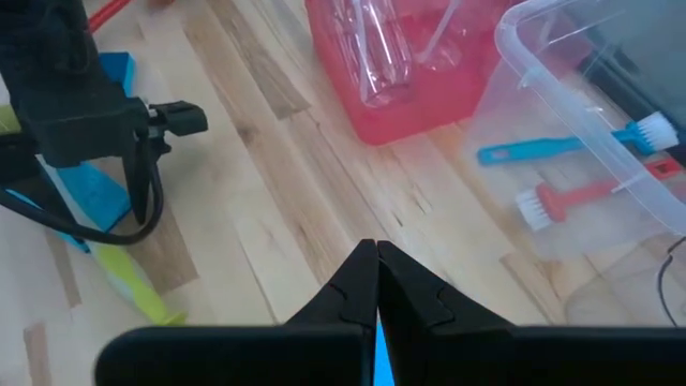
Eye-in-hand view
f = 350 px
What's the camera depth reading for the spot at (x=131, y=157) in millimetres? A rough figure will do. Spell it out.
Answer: Two hundred sixty-two millimetres
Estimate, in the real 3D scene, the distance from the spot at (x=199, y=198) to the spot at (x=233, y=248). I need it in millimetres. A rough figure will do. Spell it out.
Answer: Sixty-one millimetres
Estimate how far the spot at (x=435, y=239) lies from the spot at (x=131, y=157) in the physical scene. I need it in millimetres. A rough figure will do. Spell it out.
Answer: Two hundred sixty-three millimetres
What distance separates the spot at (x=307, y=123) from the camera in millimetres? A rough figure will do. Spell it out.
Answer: Three hundred seventy millimetres
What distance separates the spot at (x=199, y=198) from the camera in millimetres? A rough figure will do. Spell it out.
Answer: Three hundred thirty-two millimetres
